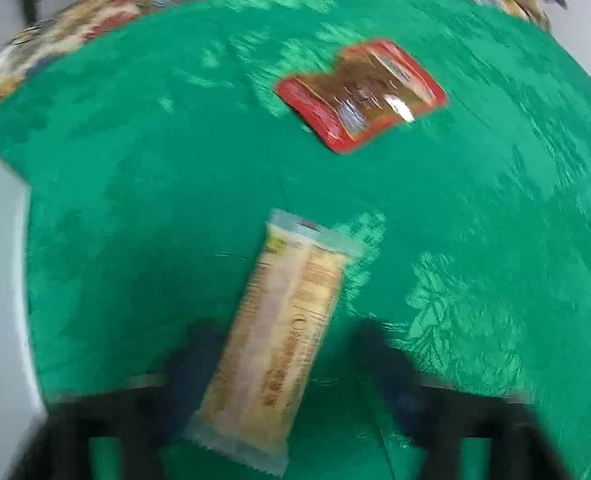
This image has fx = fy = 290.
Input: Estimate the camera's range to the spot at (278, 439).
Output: 109 mm.
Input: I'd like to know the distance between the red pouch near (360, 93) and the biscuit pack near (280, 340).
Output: 153 mm.
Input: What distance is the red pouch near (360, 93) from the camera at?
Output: 167 mm.
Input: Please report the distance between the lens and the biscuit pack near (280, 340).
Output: 122 mm.
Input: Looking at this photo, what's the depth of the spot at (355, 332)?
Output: 129 mm.
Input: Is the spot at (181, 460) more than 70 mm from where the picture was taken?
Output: Yes.
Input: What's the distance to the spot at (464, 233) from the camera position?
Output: 148 mm.
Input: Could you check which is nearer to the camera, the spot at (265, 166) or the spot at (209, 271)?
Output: The spot at (209, 271).
